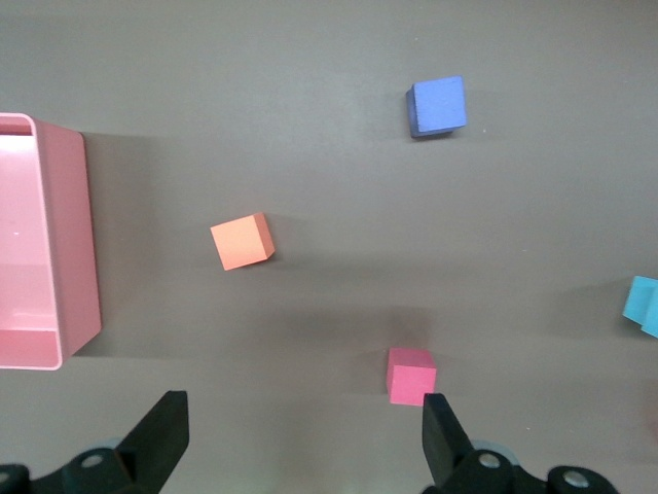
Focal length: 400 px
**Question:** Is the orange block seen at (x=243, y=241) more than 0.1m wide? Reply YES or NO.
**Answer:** NO

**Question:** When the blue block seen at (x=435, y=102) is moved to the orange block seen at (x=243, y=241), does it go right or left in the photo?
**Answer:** Left

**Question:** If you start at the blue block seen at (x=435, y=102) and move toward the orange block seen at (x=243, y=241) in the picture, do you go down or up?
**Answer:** Down

